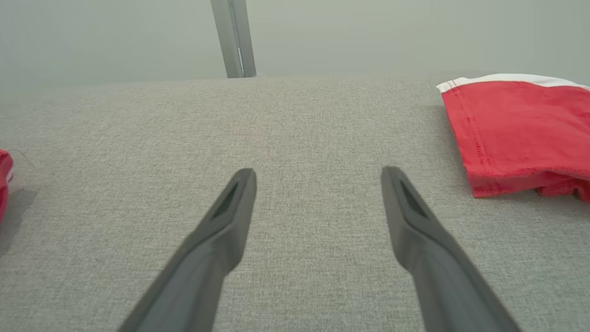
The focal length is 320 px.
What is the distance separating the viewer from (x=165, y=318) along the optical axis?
64 mm

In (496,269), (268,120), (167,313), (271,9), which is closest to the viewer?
(167,313)

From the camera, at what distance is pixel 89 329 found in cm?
18.1

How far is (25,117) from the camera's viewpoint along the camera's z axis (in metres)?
0.376

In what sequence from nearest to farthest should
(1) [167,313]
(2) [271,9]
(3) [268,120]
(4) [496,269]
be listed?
(1) [167,313] < (4) [496,269] < (3) [268,120] < (2) [271,9]

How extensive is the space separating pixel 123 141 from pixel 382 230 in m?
0.259

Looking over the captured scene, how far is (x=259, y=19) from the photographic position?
65.3 centimetres

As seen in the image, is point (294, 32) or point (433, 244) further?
point (294, 32)

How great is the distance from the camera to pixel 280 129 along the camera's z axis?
30.7 centimetres

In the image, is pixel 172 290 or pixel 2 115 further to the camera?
pixel 2 115

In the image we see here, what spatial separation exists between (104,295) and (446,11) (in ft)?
2.380

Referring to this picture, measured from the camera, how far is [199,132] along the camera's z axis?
0.314 metres

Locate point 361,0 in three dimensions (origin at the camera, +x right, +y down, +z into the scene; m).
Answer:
(0.137, -0.337, 0.619)

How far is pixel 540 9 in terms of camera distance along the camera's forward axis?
1.986ft

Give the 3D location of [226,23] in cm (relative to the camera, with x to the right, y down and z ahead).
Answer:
(-14.5, -30.3, 66.0)

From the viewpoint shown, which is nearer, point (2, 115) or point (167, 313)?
point (167, 313)

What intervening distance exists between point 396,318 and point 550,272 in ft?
0.332

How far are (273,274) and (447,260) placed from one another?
0.139m

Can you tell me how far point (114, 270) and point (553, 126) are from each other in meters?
0.326

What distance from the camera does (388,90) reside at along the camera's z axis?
0.365 meters

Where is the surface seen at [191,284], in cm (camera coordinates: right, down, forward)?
(-2.3, 2.6, 7.1)

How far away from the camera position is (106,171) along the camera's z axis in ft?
0.923

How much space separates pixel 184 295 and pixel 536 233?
0.228 m
